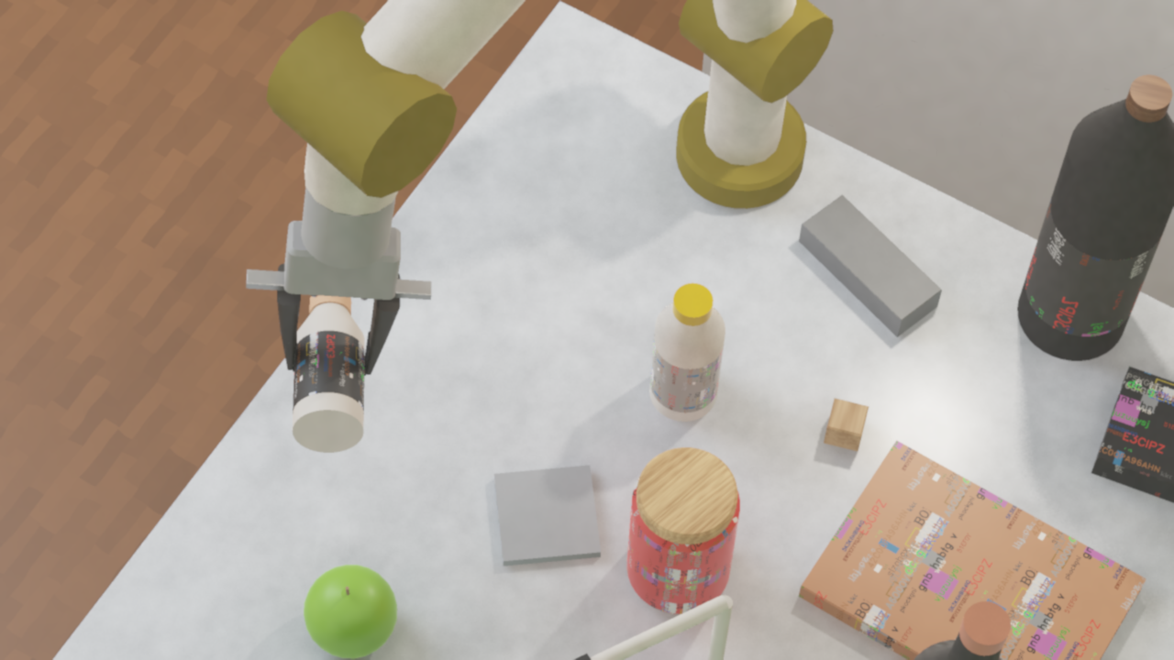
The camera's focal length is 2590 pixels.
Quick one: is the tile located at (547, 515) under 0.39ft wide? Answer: yes
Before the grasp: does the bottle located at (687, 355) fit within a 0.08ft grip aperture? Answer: no
